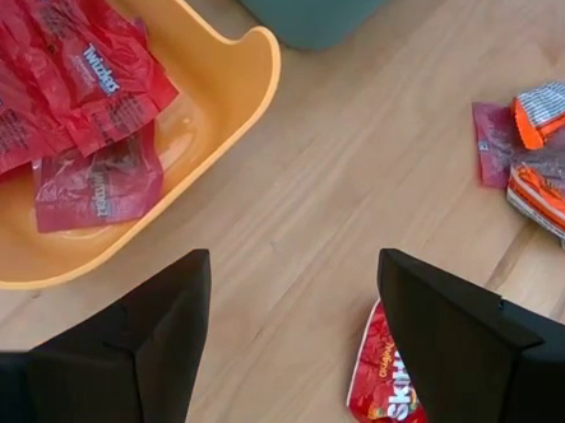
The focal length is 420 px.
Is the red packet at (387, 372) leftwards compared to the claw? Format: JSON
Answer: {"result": false}
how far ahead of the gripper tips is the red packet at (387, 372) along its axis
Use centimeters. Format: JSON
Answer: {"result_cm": 7.5}
